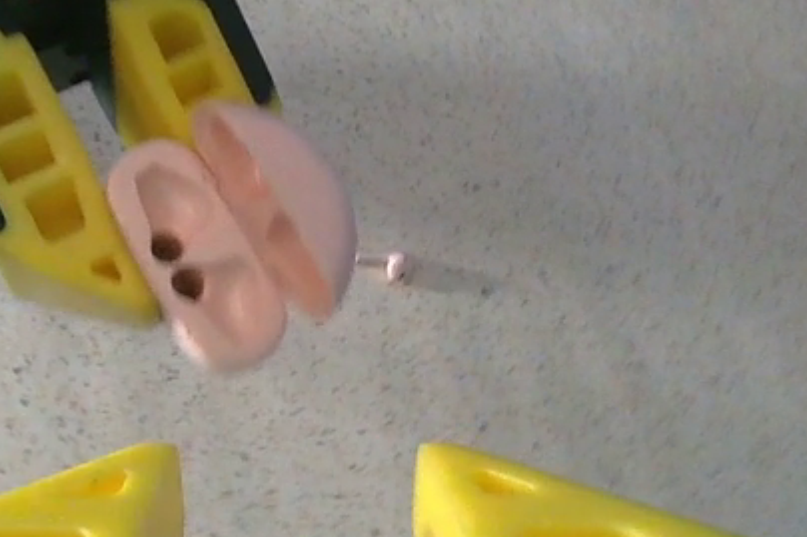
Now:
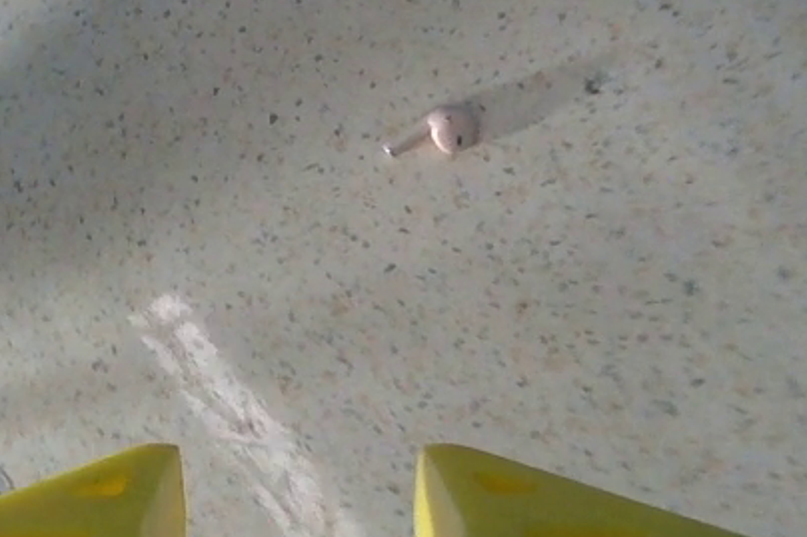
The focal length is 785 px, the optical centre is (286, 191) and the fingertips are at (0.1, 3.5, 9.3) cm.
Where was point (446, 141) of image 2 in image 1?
[394, 271]
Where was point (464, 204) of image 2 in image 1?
[381, 313]
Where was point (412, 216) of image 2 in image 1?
[347, 301]
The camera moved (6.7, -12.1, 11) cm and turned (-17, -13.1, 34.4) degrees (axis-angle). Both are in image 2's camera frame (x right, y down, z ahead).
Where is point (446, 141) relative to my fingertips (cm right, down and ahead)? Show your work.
In image 1: (394, 271)
Lens distortion: small
With the camera's turn undone = (394, 271) rotated by (17, 13.1, -34.4) degrees = (539, -93)
Disparity in y = -93 - 141 = -234 px
Pixels from centre = -93 - 191 = -284 px
Depth = (focal length * move down - pixels from centre * move ahead) / disparity = (785 * (-12.1) - (-284) * 11) / (-234) = (-9498.5 - (-3124)) / (-234) = -6374.5 / (-234) = 27.2 cm
Right of the camera = (x - centre x) * depth / focal length = (446 - 286) * 27.2 / 785 = 5.5 cm
Down from the camera = (y - centre y) * depth / focal length = (141 - 191) * 27.2 / 785 = -1.7 cm
Offset = (right, down, depth) - fingertips = (5.5, -1.7, 27.2) - (0.1, 3.5, 9.3) = (5.4, -5.2, 17.9) cm
Would the fingertips close on that exact spot? no
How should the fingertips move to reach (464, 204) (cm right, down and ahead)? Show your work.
In image 1: (381, 313)
Lens distortion: small
With the camera's turn undone = (381, 313) rotated by (17, 13.1, -34.4) degrees = (550, -45)
Disparity in y = -45 - 204 = -249 px
Pixels from centre = -45 - 191 = -236 px
Depth = (focal length * move down - pixels from centre * move ahead) / disparity = (785 * (-12.1) - (-236) * 11) / (-249) = (-9498.5 - (-2596)) / (-249) = -6902.5 / (-249) = 27.7 cm
Right of the camera = (x - centre x) * depth / focal length = (464 - 286) * 27.7 / 785 = 6.3 cm
Down from the camera = (y - centre y) * depth / focal length = (204 - 191) * 27.7 / 785 = 0.5 cm
Offset = (right, down, depth) - fingertips = (6.3, 0.5, 27.7) - (0.1, 3.5, 9.3) = (6.2, -3.0, 18.4) cm
Would the fingertips close on that exact spot? no
